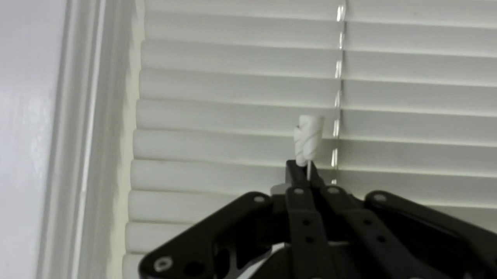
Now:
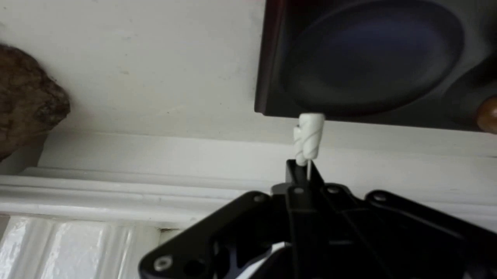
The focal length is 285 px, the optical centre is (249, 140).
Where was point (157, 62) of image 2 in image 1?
out of view
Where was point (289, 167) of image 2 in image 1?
on the gripper
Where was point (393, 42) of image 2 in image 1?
out of view
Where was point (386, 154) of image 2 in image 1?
out of view
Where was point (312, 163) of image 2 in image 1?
on the gripper
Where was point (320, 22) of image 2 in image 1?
out of view
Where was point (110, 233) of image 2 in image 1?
out of view
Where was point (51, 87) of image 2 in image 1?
out of view
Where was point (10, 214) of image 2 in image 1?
out of view
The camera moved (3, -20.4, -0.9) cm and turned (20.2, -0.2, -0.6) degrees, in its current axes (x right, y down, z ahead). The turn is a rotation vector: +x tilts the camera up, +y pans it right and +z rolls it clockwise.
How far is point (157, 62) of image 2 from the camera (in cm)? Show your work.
Same point in image 1: out of view, so can't triangulate
Depth ≈ 17.1 cm
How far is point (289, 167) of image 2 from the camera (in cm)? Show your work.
Same point in image 1: it moves with the camera, so can't triangulate
Depth ≈ 15.8 cm
